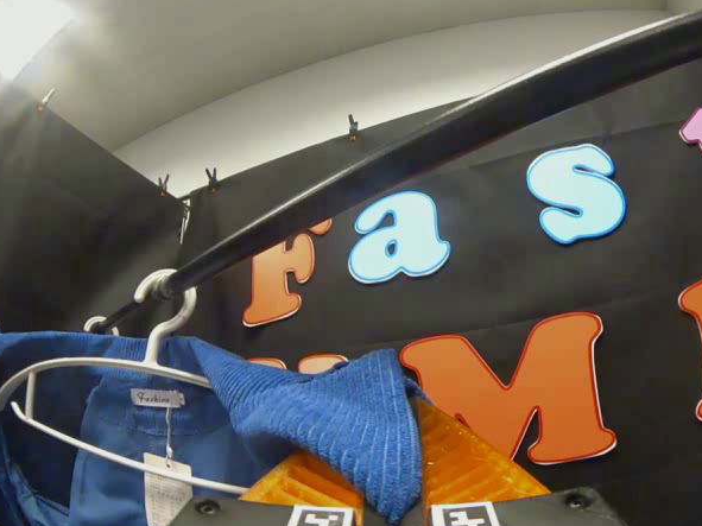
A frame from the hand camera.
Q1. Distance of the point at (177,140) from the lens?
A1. Looks like 2.165 m.

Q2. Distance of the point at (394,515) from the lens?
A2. Looks like 0.068 m.

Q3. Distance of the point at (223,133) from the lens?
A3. Looks like 1.899 m.

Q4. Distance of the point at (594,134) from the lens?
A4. Looks like 0.669 m.

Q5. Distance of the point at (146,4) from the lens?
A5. Looks like 1.347 m.

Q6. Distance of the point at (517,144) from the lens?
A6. Looks like 0.767 m.

